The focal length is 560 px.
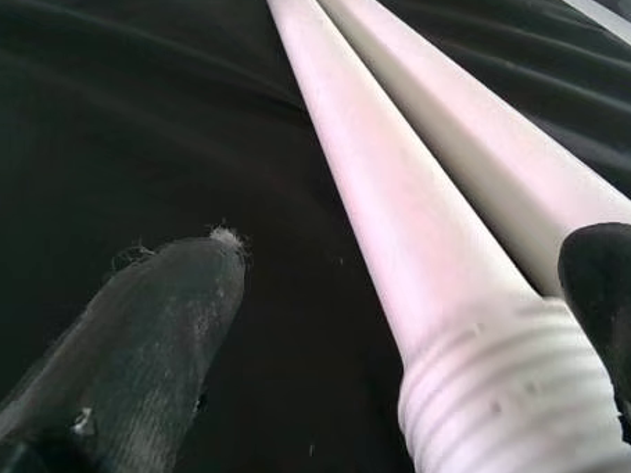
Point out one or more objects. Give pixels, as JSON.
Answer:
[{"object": "loose leg", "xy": [390, 176]}]

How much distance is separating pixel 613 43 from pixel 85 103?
27.2 centimetres

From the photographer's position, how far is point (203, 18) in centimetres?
32.4

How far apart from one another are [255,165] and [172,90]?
71mm

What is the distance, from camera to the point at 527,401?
3.40 inches

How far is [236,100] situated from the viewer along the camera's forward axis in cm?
25.1

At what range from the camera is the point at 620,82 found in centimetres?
25.8

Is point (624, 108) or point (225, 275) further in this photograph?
point (624, 108)

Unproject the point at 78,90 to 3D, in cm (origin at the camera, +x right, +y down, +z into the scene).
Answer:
(-10.6, -6.6, 25.6)

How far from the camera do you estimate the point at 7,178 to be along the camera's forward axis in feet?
0.699

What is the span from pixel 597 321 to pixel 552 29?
0.896 ft

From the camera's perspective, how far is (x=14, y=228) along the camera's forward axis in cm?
19.4

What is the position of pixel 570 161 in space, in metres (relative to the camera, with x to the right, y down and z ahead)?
(0.075, -0.022, 0.159)

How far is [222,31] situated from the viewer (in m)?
0.309

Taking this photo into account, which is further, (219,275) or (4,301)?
(4,301)

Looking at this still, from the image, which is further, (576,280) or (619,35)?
(619,35)

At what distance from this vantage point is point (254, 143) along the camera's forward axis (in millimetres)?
228

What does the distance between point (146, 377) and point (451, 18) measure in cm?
31.5
